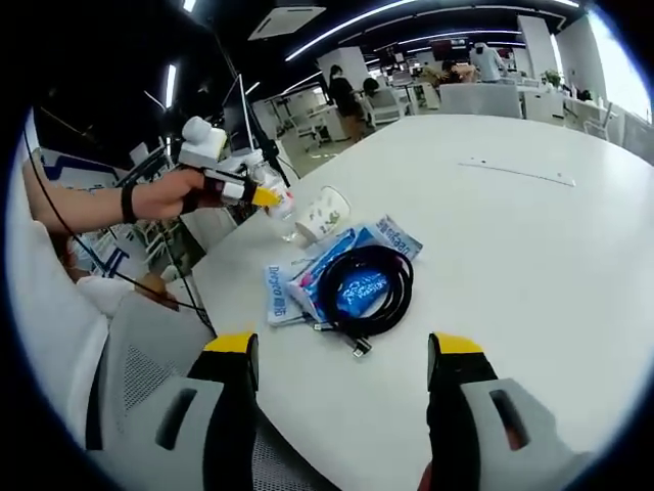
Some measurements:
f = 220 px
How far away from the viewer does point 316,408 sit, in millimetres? 159 millimetres
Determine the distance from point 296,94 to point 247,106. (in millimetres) 4717 millimetres
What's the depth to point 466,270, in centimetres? 22.1 centimetres
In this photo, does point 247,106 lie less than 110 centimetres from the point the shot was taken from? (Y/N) Y
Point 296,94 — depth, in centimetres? 409.3 centimetres
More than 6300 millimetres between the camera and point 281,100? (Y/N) N
